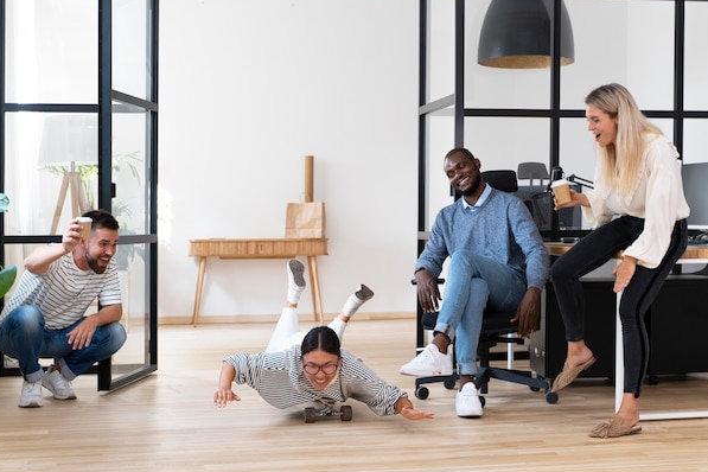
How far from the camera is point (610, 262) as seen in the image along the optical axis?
17.4 feet

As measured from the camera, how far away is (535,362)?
4.84 m

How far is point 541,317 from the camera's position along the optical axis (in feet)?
15.6

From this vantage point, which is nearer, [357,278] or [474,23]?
[474,23]

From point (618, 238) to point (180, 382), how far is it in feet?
7.68

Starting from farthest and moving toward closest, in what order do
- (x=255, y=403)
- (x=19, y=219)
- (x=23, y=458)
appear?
(x=19, y=219) > (x=255, y=403) > (x=23, y=458)

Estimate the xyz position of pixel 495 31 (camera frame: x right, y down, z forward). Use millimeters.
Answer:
(739, -1071, 5127)

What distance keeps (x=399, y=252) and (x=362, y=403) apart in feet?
13.8

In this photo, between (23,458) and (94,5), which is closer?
(23,458)

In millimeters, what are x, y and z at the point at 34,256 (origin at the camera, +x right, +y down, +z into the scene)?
(-1397, 91, 4293)

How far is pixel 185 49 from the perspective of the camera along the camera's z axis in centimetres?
820

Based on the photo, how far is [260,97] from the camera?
8.30 meters

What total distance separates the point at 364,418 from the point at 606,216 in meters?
1.29

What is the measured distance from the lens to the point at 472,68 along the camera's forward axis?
5131 mm

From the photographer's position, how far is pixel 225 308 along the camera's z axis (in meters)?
8.26

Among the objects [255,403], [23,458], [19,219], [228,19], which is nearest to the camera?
[23,458]

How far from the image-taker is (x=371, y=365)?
561cm

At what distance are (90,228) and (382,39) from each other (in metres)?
4.71

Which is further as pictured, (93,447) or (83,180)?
(83,180)

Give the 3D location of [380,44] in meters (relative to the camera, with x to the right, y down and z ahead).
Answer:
(0.23, -1.66, 8.49)

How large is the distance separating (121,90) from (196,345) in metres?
2.37

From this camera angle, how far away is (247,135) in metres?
8.28

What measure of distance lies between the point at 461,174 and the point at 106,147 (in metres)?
1.65
